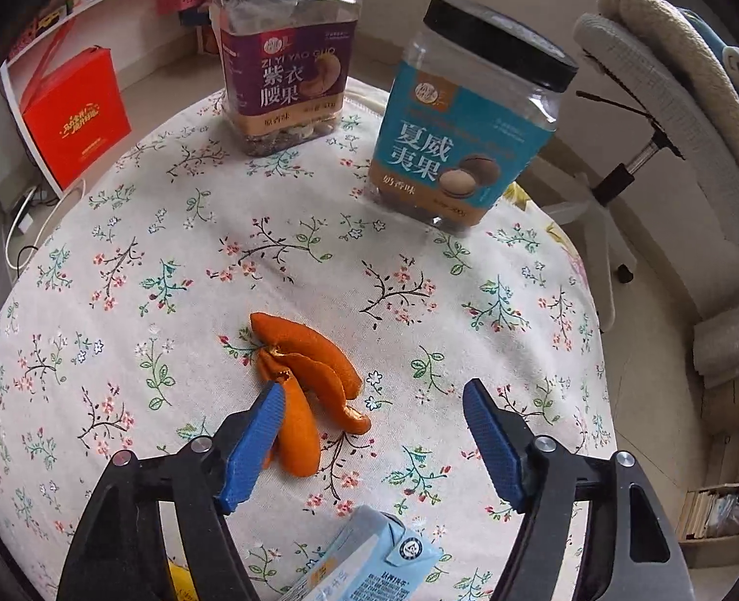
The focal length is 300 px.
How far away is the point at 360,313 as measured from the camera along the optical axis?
0.18 meters

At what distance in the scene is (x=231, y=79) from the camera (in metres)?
0.15

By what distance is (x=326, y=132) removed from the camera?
239 mm

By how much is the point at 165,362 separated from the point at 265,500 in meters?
0.10

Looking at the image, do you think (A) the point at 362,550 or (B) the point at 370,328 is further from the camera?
(B) the point at 370,328

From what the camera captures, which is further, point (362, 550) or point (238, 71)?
point (238, 71)

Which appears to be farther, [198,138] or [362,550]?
[198,138]

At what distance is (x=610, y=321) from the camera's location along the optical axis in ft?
1.64

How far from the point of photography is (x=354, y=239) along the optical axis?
0.20 m

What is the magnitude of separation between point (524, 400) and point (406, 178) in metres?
0.17

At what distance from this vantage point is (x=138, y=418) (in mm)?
129

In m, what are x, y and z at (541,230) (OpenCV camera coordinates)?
(0.164, -0.068, 0.248)

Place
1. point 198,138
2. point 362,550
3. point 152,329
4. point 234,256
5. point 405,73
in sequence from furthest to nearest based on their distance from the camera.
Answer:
point 198,138 > point 234,256 > point 152,329 > point 405,73 > point 362,550

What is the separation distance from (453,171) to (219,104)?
257 millimetres

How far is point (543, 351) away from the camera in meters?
0.20

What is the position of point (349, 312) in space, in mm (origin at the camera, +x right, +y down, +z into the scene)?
(-12, 7, 182)

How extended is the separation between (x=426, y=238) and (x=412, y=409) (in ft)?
0.39

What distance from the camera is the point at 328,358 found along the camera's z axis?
0.505 ft

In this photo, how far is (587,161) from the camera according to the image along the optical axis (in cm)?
76.1

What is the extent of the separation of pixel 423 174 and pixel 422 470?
185mm

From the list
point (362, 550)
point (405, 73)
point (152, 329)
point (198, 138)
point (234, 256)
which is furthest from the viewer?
point (198, 138)

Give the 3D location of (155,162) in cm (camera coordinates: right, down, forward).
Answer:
(-19.2, -12.5, 19.8)

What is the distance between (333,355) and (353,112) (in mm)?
237
